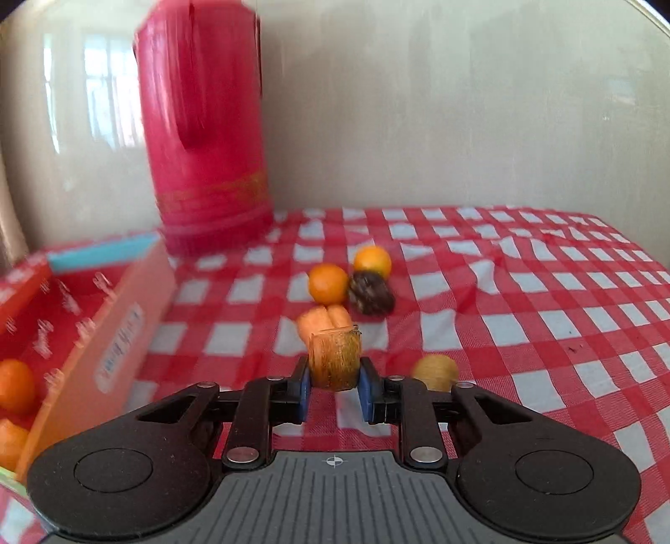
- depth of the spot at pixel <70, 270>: 9.8 inches
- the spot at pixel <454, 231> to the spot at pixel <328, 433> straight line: 11.5 inches
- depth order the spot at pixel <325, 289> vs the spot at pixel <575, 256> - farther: the spot at pixel <575, 256>
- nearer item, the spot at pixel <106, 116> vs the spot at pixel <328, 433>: the spot at pixel <328, 433>
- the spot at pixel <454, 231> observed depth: 14.1 inches
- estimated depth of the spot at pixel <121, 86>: 13.2 inches
